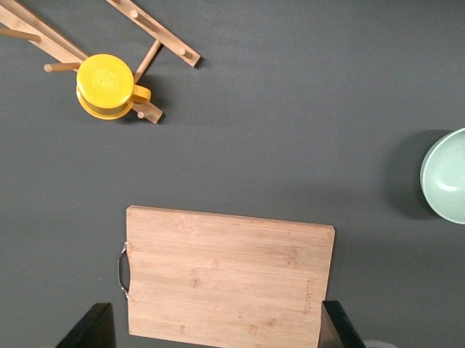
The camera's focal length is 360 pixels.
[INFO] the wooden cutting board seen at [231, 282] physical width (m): 0.322
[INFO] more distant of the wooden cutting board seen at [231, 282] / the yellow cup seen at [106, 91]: wooden cutting board
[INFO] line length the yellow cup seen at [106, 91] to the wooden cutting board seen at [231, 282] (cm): 34.2
